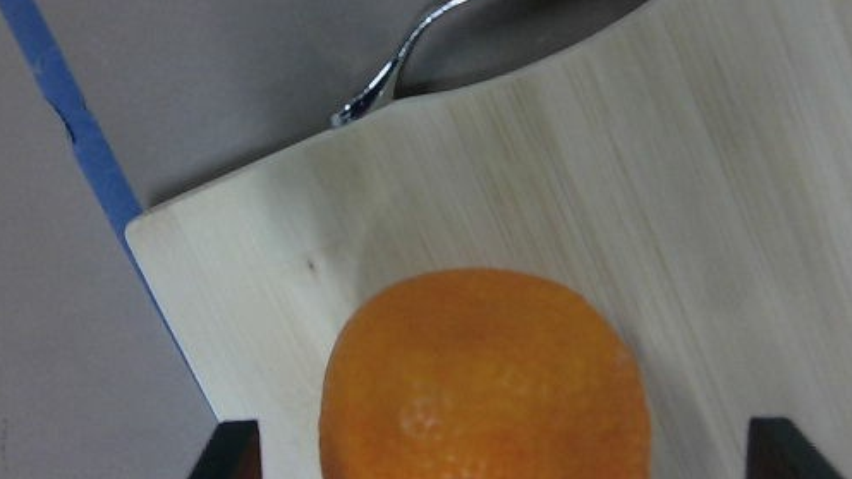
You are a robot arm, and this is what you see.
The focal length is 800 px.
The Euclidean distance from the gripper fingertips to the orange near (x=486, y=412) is 2.0 centimeters.
